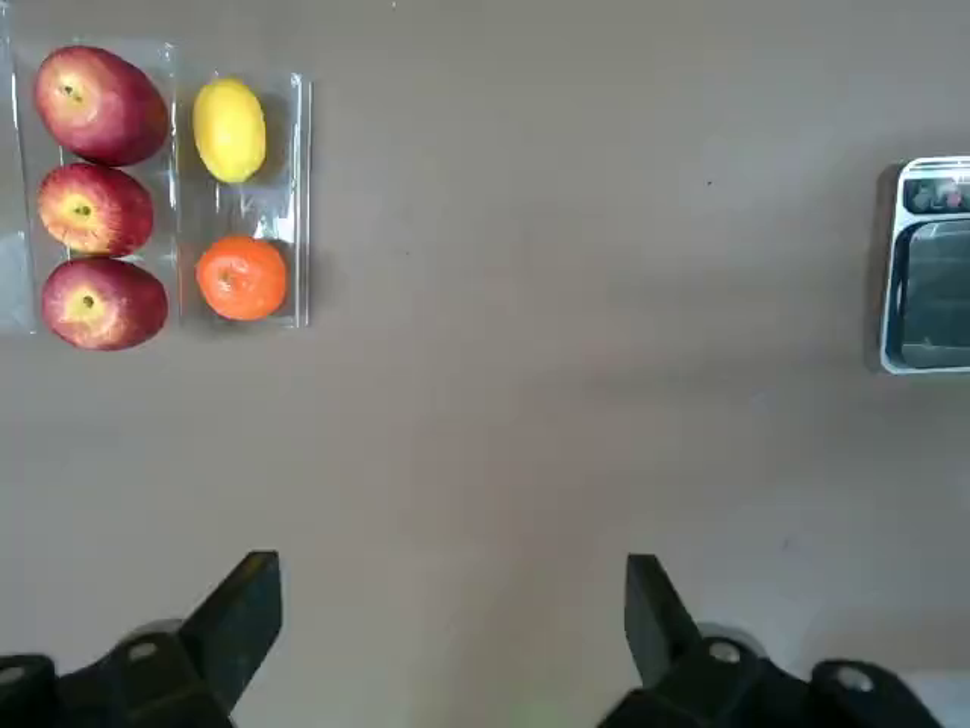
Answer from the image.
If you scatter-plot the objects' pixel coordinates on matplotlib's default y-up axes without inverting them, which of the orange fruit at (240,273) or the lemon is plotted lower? the lemon
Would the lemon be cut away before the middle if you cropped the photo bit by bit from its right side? no
